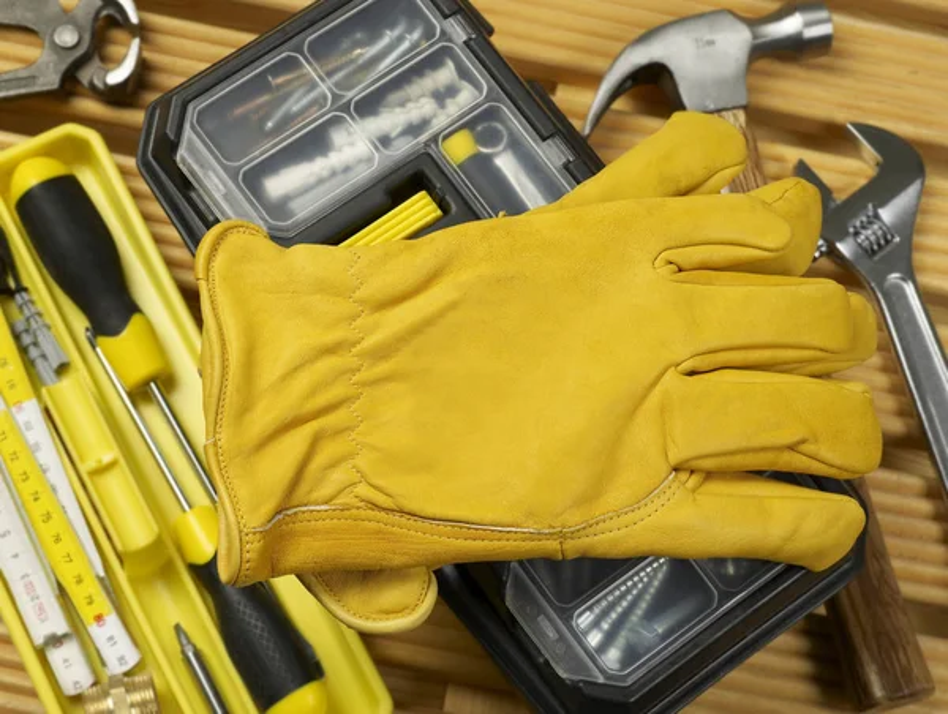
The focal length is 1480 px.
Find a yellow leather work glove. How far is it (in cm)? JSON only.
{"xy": [539, 386], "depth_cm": 51.0}
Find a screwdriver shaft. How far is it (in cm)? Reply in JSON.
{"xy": [139, 424], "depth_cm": 60.8}
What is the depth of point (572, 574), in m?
0.559
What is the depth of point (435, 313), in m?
0.510
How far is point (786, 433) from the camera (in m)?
0.519
